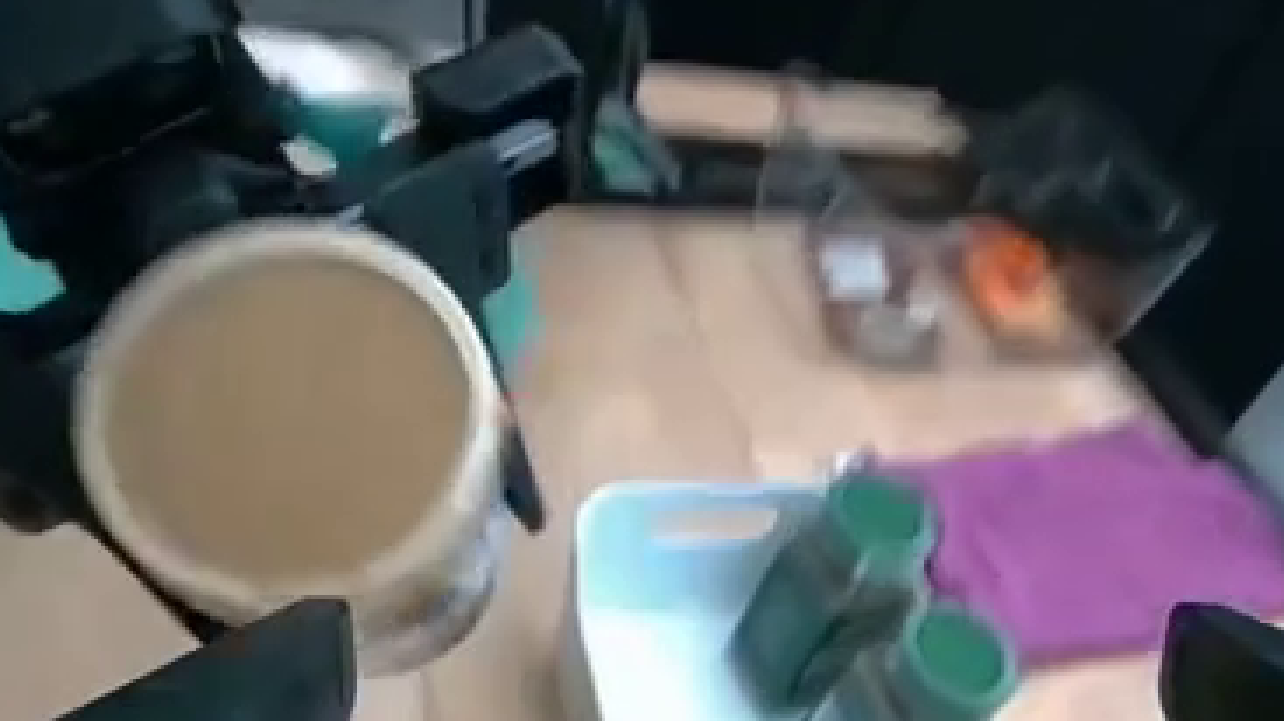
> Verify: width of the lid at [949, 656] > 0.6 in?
Yep
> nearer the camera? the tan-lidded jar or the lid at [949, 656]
The tan-lidded jar
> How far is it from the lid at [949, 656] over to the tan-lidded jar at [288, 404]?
11.1 in
